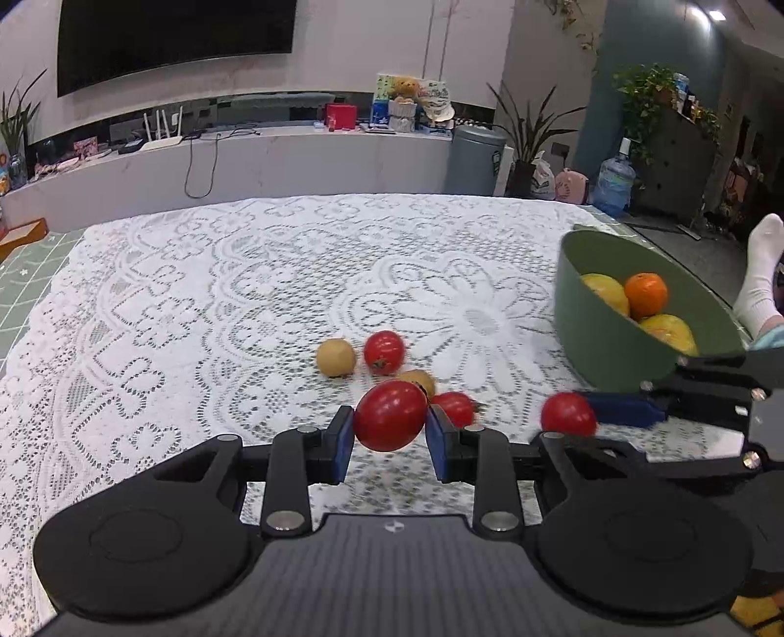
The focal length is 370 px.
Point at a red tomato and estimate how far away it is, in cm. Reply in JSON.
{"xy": [390, 414], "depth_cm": 14.0}
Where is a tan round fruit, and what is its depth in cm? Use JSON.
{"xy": [336, 356], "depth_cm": 23.6}
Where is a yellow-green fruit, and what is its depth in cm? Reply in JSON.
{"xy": [605, 286], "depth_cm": 28.3}
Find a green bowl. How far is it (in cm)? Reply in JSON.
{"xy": [605, 346], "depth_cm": 22.4}
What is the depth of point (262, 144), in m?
1.39
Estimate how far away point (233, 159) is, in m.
1.39
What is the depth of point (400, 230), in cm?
44.4
